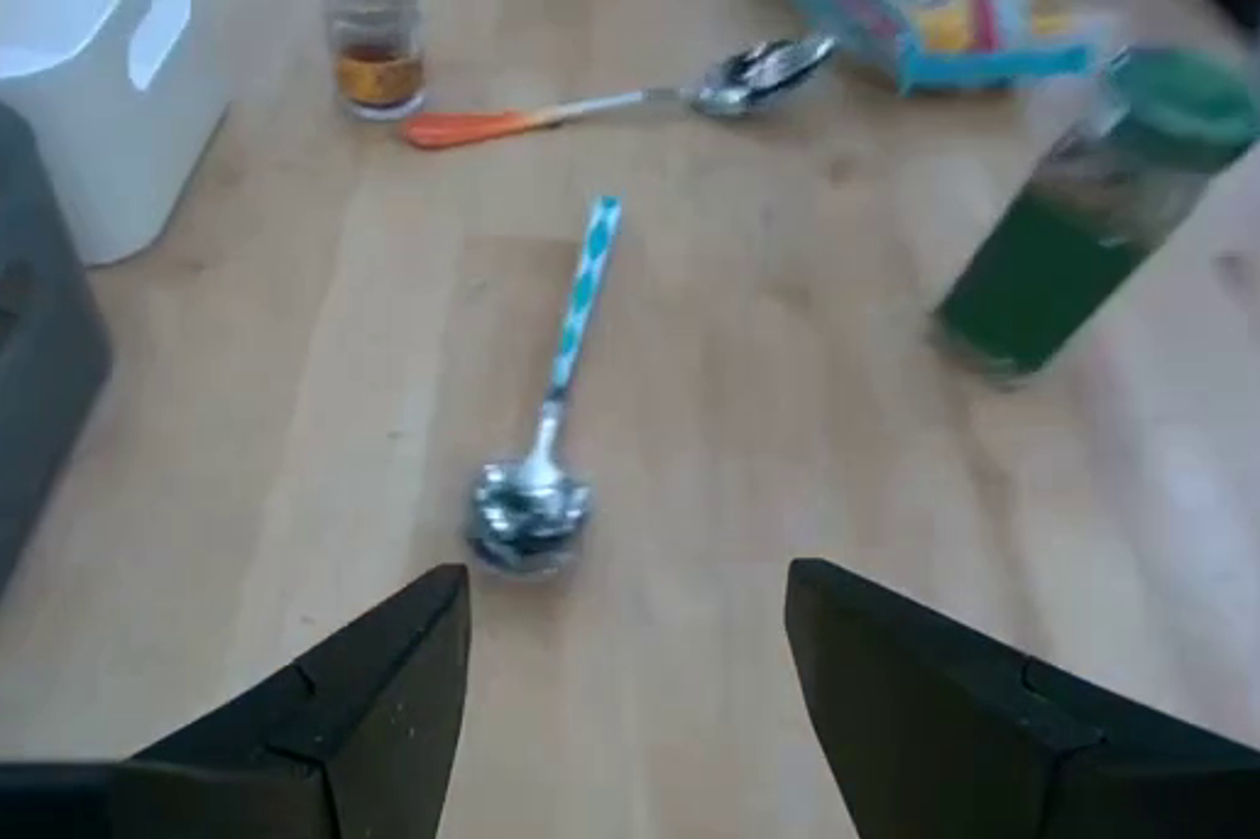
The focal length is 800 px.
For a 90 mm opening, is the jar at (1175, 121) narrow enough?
yes
